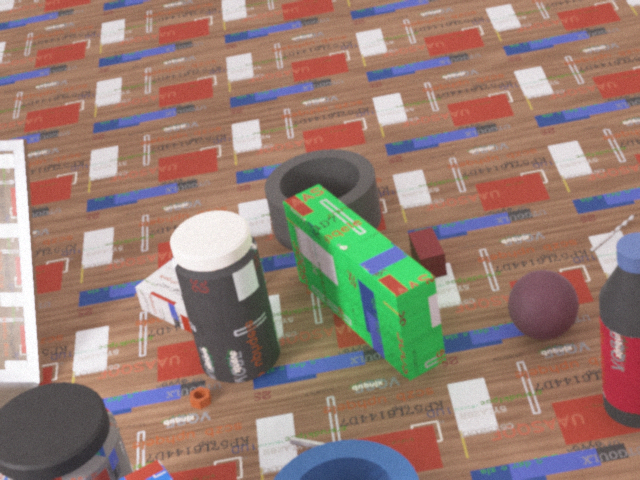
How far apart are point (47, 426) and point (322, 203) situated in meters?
0.36

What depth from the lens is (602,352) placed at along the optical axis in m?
0.98

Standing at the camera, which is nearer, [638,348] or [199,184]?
[638,348]

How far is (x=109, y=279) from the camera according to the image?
124.7cm

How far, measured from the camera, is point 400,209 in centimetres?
126.3

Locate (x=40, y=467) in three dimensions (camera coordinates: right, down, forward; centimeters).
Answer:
(-17.7, 14.4, 83.8)

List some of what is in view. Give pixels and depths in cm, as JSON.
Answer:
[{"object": "block", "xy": [428, 251], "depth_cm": 116.4}, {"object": "ball", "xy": [543, 305], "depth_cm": 104.8}]

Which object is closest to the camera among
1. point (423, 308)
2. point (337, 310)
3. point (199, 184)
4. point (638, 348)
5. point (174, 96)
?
point (638, 348)

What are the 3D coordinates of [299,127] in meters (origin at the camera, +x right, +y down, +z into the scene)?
(-0.022, -0.120, 1.413)

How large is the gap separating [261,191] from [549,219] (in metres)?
0.29

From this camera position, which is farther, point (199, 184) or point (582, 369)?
point (199, 184)

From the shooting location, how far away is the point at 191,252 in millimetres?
1028

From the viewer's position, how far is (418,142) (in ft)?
4.44

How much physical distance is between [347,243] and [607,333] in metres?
0.23

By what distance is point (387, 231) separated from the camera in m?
1.24

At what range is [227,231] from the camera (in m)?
1.04

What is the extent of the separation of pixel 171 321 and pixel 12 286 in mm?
143

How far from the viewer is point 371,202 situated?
122.4cm
